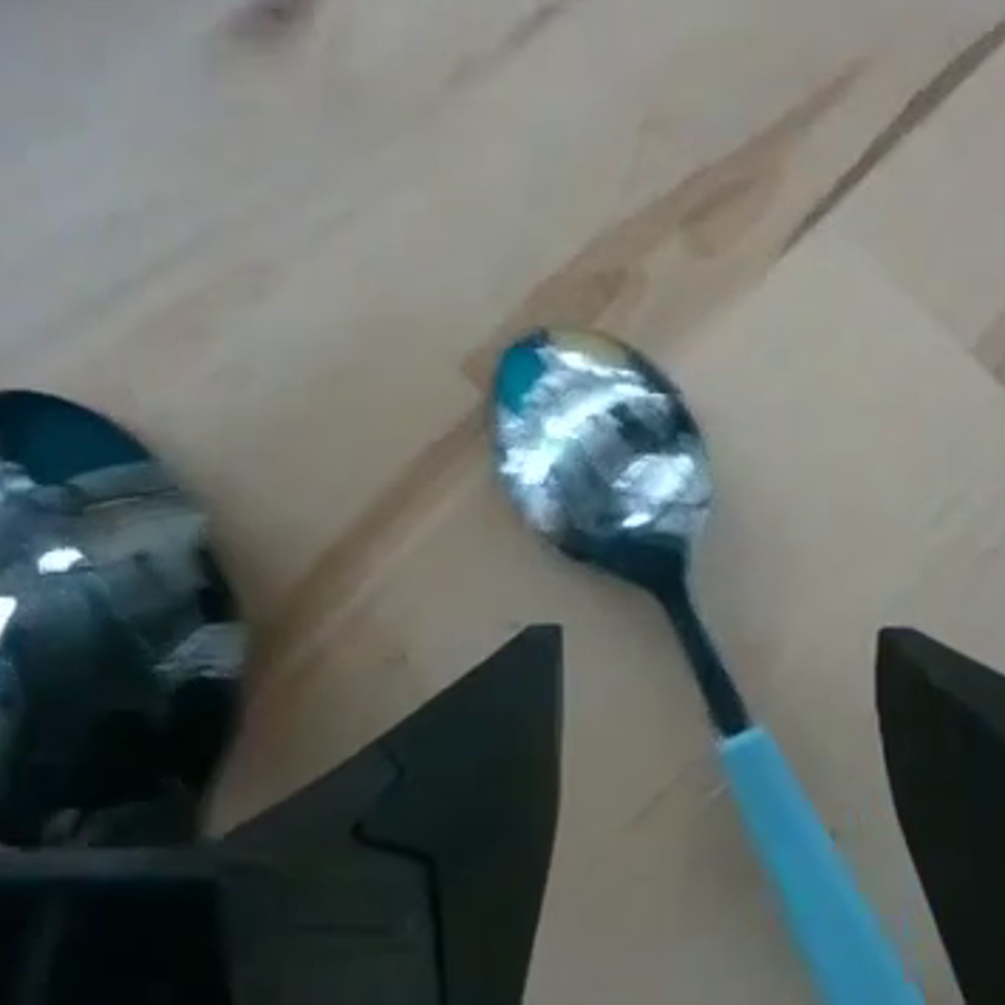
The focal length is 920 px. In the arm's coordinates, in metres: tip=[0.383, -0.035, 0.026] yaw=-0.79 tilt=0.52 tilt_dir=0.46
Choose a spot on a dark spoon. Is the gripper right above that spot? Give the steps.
Dark spoon: pixel (60, 610)
Going straight down, the gripper lands at: (678, 657)
Error right in the image ≈ -0.082 m
Error up in the image ≈ 0.007 m
Image right, in the arm's axes = (cos(yaw), sin(yaw)) = (cos(-0.79), sin(-0.79)) = (0.704, -0.710)
Image up, in the arm's axes = (-sin(yaw), cos(yaw)) = (0.710, 0.704)
Move = error right * image right + error up * image up = -0.082 * (0.704, -0.710) + 0.007 * (0.710, 0.704) = (-0.053, 0.063) m
Goal = tip + move = (0.383, -0.035) + (-0.053, 0.063) = (0.330, 0.028) m
Length of the move = sqrt((-0.053)^2 + 0.063^2) = 0.082 m
Lined up (within 0.02 m)? 0.082 >= 0.02, so no
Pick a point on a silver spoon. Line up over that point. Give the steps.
Silver spoon: pixel (610, 479)
Going straight down, the gripper lands at: (678, 657)
Error right in the image ≈ -0.011 m
Error up in the image ≈ 0.026 m
Image right, in the arm's axes = (cos(yaw), sin(yaw)) = (cos(-0.79), sin(-0.79)) = (0.704, -0.710)
Image up, in the arm's axes = (-sin(yaw), cos(yaw)) = (0.710, 0.704)
Move = error right * image right + error up * image up = -0.011 * (0.704, -0.710) + 0.026 * (0.710, 0.704) = (0.011, 0.026) m
Goal = tip + move = (0.383, -0.035) + (0.011, 0.026) = (0.394, -0.009) m
Length of the move = sqrt(0.011^2 + 0.026^2) = 0.028 m
Lined up already (within 0.02 m)? 0.028 >= 0.02, so no
